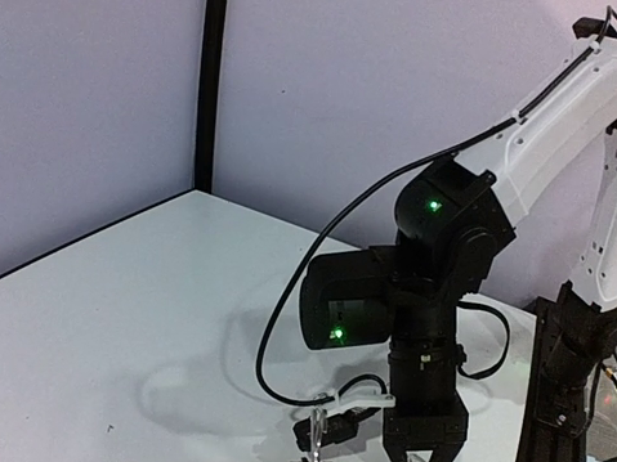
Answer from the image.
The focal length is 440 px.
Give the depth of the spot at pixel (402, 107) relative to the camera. 70.4 cm
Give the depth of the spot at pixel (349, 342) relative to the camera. 31.4 cm
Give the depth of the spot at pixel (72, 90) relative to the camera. 59.0 cm
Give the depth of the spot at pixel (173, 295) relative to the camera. 58.0 cm
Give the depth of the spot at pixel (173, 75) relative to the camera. 77.2 cm
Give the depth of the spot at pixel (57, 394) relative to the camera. 38.9 cm
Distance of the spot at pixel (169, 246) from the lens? 69.1 cm
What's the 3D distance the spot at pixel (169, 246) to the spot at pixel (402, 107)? 44.5 cm
